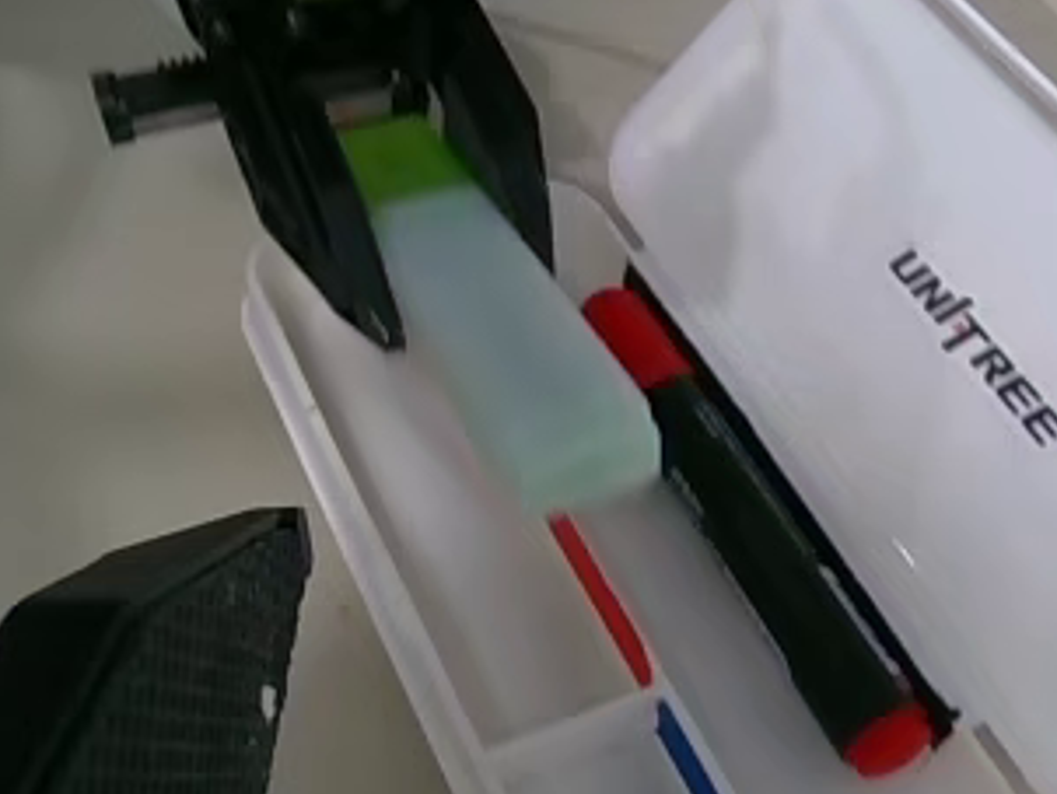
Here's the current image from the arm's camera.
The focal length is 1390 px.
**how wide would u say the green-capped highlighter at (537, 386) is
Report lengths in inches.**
Something like 1 in.

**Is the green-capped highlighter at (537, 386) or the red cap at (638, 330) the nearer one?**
It looks like the green-capped highlighter is nearer.

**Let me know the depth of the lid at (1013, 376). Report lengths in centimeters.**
Approximately 27 cm.

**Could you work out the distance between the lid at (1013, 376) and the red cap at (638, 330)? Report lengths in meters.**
Just about 0.08 m.

